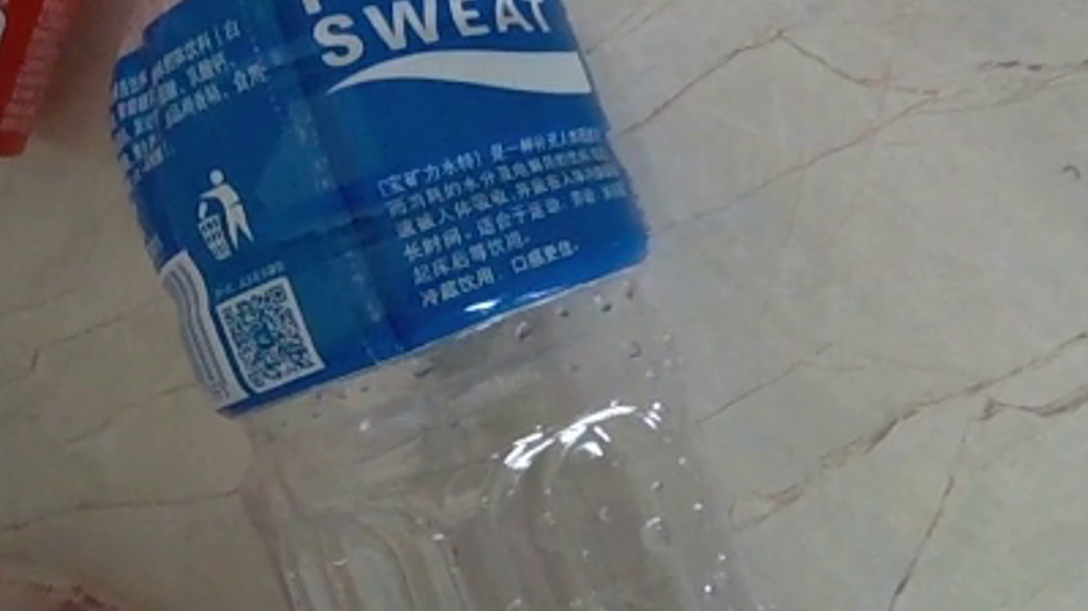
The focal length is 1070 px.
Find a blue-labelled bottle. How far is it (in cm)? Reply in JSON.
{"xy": [383, 192], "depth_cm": 12.0}
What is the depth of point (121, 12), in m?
0.187
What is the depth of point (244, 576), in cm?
19.0
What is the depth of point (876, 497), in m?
0.178
